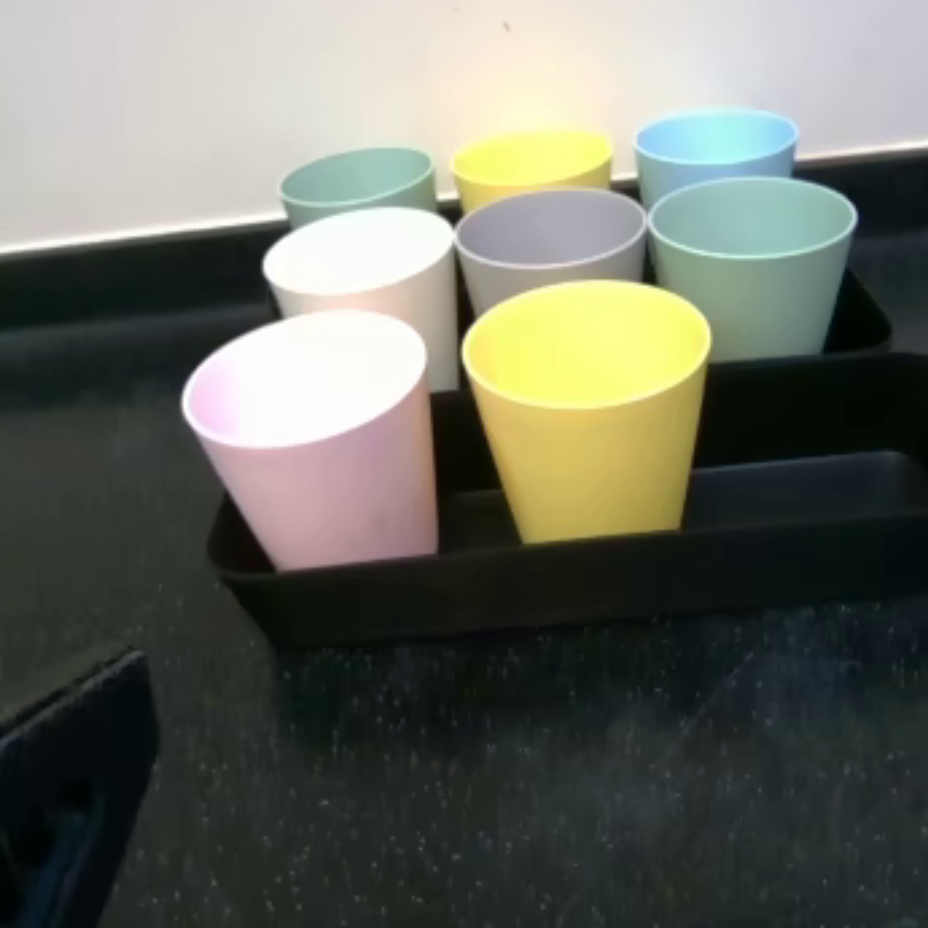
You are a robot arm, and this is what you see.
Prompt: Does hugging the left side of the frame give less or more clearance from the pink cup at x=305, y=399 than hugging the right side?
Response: less

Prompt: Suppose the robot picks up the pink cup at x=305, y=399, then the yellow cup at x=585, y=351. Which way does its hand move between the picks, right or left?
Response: right

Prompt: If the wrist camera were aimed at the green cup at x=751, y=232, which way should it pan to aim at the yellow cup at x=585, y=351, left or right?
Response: left

